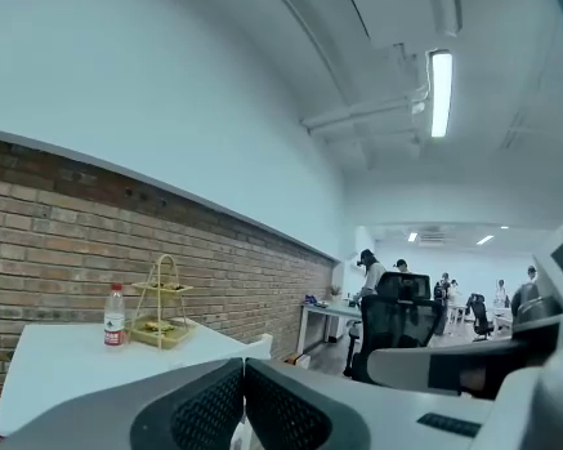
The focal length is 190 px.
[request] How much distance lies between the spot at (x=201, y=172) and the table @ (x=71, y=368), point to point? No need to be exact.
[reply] about 3 ft
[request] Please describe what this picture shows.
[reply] The picture shows an indoor workspace with a brick and white wall, a white table holding several items, dark office chairs, and people standing in the background, with dark gripper jaws visible at the bottom edge.
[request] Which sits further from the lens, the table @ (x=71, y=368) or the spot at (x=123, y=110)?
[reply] the spot at (x=123, y=110)
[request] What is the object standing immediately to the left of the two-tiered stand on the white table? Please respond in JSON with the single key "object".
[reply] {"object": "bottle"}
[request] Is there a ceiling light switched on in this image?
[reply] Yes, a ceiling light is switched on.
